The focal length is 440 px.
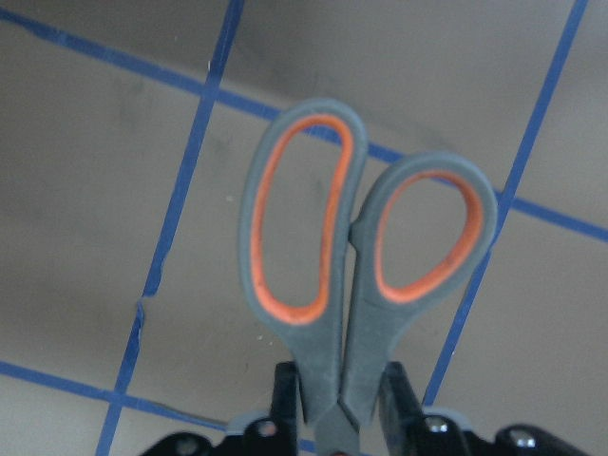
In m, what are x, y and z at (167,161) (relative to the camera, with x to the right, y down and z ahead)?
(-0.098, -0.049, 0.316)

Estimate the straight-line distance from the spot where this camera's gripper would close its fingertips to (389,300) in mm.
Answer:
42

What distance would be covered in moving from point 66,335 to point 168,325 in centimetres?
7.5

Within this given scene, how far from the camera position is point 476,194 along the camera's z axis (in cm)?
27.5

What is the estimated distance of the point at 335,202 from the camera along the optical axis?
0.143 meters

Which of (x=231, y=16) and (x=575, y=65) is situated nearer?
(x=231, y=16)

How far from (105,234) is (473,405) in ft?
1.060

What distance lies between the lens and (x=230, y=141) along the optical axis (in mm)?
318

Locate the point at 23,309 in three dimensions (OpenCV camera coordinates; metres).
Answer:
(-0.207, 0.058, 0.322)

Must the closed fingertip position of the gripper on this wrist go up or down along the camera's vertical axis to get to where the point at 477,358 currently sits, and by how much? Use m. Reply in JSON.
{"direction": "down", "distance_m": 0.048}

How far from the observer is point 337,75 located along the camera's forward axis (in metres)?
0.318

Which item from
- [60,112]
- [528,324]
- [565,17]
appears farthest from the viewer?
[528,324]

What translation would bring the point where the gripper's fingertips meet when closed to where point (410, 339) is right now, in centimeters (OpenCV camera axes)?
(7.3, 3.1, 19.4)

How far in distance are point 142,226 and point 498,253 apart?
27.3 cm

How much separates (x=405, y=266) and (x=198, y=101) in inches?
7.77

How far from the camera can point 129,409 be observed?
1.121 ft

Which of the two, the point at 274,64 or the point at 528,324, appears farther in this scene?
the point at 528,324

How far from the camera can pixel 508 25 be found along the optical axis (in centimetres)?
32.3

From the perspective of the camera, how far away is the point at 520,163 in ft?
1.115

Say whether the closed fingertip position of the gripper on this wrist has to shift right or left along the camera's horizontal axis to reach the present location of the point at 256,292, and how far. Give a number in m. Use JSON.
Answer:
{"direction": "left", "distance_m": 0.028}

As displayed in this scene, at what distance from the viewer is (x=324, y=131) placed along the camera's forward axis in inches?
12.71

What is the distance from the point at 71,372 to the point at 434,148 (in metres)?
0.322

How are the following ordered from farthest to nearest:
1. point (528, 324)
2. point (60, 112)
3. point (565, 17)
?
point (528, 324), point (565, 17), point (60, 112)

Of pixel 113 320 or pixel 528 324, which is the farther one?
pixel 528 324

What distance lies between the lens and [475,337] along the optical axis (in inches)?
14.13

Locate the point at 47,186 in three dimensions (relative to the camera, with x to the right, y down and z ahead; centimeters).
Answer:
(-18.2, -3.0, 31.1)

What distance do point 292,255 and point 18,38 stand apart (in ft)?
0.784
